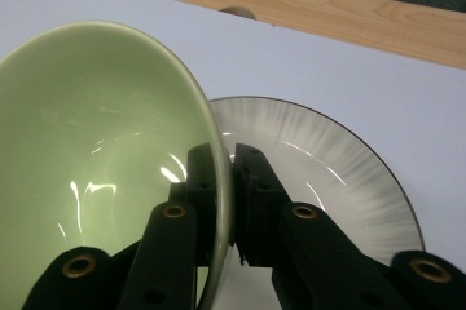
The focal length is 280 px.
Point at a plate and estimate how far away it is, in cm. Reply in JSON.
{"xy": [335, 177], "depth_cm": 18.4}
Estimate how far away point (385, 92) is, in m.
0.225
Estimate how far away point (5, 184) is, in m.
0.159
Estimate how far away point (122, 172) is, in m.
0.173
